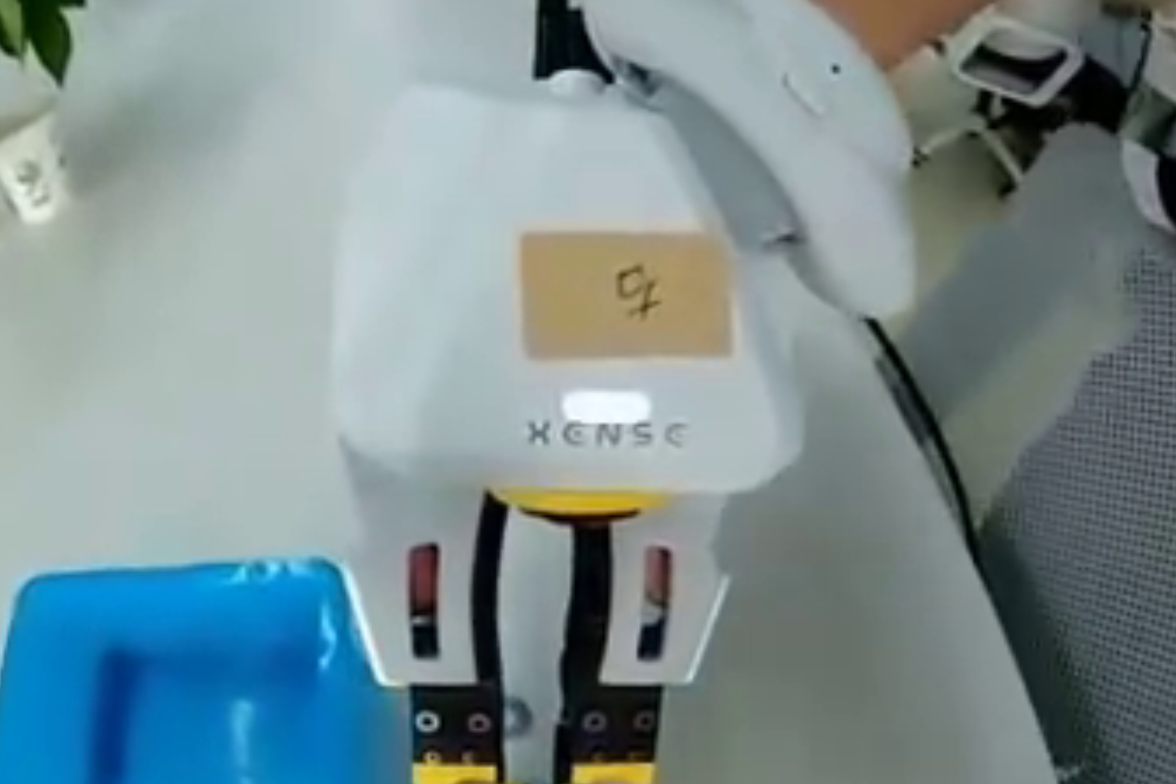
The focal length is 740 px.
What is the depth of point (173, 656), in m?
0.242
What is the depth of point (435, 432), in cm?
8.8
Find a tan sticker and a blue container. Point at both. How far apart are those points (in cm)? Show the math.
Tan sticker: pixel (607, 292), depth ≈ 8.3 cm
Blue container: pixel (194, 740), depth ≈ 22.5 cm
Offset across the image ≈ 17.4 cm
Depth offset = 22.5 - 8.3 = 14.2 cm
Distance = sqrt(offset across the image^2 + depth offset^2) = sqrt(17.4^2 + 14.2^2) = 22.5 cm
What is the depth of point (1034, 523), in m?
0.273
